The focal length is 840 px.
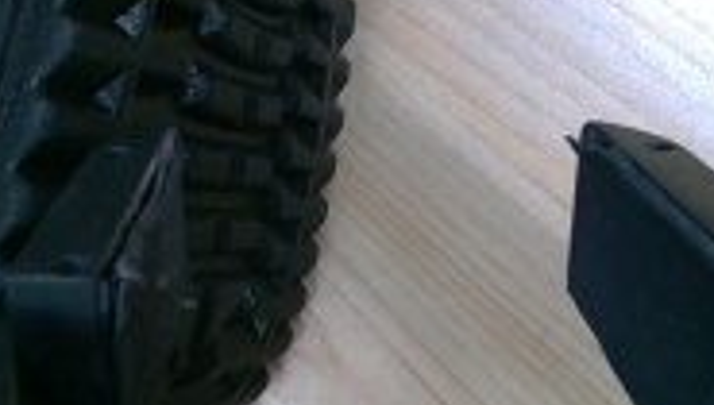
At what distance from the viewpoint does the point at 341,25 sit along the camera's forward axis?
0.505 feet

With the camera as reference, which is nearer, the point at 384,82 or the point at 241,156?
the point at 241,156

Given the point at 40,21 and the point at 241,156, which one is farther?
the point at 241,156

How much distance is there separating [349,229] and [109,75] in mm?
83

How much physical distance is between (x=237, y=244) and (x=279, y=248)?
0.054 ft

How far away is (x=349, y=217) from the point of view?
173mm

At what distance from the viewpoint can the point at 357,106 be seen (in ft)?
0.57

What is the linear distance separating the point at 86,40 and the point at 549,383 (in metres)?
0.12

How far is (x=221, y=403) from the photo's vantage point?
140 mm

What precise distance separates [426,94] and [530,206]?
0.101 feet

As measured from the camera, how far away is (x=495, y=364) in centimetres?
16.9

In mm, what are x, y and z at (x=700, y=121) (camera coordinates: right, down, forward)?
(68, -16, 168)

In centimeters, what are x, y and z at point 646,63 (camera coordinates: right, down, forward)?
(5.8, -2.8, 17.0)

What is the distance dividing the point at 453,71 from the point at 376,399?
0.222 ft

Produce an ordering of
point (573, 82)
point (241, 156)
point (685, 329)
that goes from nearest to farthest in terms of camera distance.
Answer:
point (685, 329) < point (241, 156) < point (573, 82)

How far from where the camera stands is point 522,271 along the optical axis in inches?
6.67

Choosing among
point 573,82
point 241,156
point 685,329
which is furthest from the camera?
point 573,82

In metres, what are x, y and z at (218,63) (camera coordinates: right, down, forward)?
(-0.020, -0.020, 0.121)

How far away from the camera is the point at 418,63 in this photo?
0.569 ft

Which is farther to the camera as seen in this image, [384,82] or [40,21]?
[384,82]

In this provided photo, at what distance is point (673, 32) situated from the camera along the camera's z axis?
0.17m

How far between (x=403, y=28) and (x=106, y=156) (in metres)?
0.10

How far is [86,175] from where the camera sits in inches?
3.52
